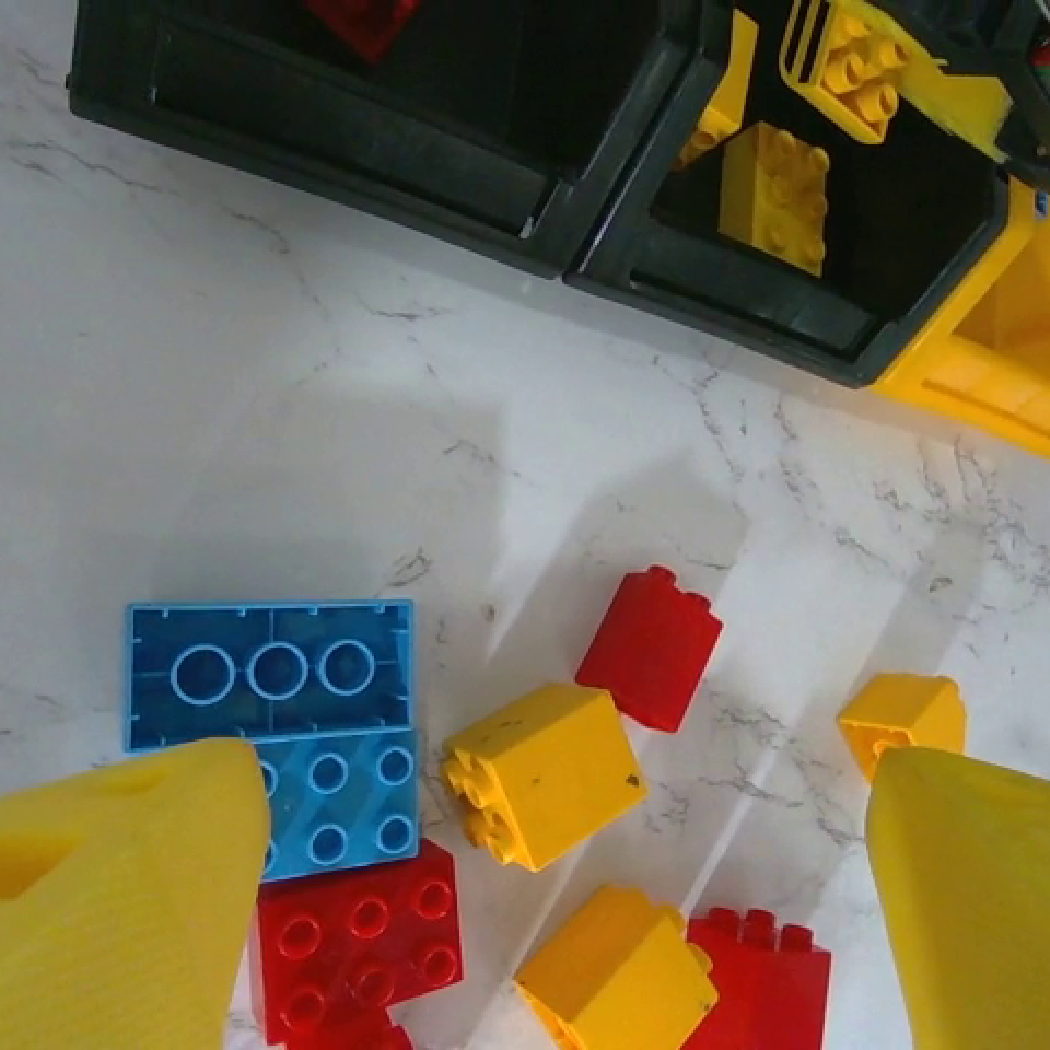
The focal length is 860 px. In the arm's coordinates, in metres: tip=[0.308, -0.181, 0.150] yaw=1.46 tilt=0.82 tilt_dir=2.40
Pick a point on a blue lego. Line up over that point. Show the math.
Blue lego: at (278, 733)
Where the gripper would land: (293, 698)
Gap right in the picture ~ -0.003 m
Gap up in the picture ~ -0.007 m
Picture right, in the arm's axes = (cos(yaw), sin(yaw)) = (cos(1.46), sin(1.46)) = (0.111, 0.994)
Picture up, in the arm's axes = (-sin(yaw), cos(yaw)) = (-0.994, 0.111)
Move = gap right * picture right + gap up * picture up = -0.003 * (0.111, 0.994) + (-0.007) * (-0.994, 0.111) = (0.007, -0.004) m
New position = tip + move = (0.308, -0.181) + (0.007, -0.004) = (0.315, -0.185) m
Length of the move = sqrt(0.007**2 + (-0.004)**2) = 0.008 m
Lined up to begin with (within 0.02 m)? 0.008 < 0.02, so yes
